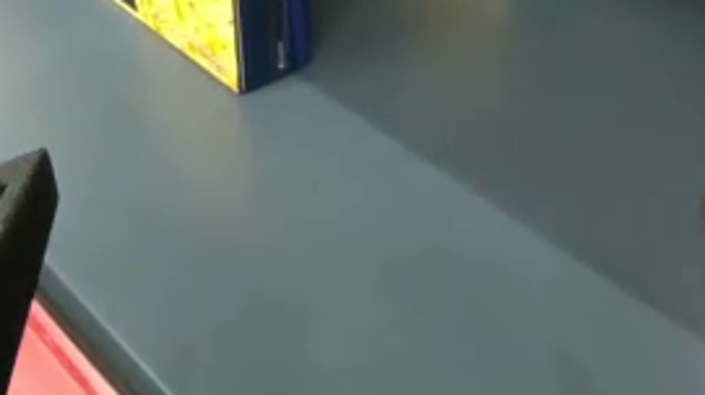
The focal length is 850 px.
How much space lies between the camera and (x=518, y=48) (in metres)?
0.376

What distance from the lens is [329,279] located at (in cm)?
28.1

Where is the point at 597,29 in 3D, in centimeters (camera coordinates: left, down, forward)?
(-11.0, -7.5, 38.7)

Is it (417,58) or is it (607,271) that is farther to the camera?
(417,58)

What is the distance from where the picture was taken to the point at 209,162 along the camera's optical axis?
12.57 inches

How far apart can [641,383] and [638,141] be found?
11.2 centimetres

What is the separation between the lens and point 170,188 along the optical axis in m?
0.310

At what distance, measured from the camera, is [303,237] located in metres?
0.294

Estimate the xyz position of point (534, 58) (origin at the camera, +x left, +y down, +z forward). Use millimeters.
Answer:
(-79, -60, 372)

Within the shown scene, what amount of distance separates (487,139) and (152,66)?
0.144 m

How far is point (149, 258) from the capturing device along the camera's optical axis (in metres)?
0.285

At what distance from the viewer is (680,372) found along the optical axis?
258 mm

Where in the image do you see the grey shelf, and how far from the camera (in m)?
(534, 261), 0.288 m

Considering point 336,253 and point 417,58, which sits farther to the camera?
point 417,58

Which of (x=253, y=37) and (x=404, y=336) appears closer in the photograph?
(x=404, y=336)

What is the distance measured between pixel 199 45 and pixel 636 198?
182 mm

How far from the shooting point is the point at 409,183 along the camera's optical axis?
0.314 meters

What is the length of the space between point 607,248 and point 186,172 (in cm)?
15.3
